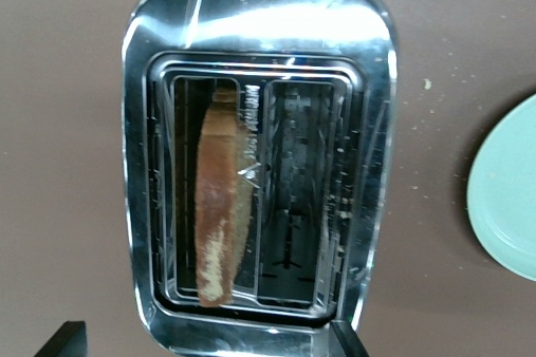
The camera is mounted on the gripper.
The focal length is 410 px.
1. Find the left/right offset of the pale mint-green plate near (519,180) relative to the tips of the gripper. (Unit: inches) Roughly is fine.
right 11
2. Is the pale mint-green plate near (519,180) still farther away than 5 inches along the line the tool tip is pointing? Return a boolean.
true
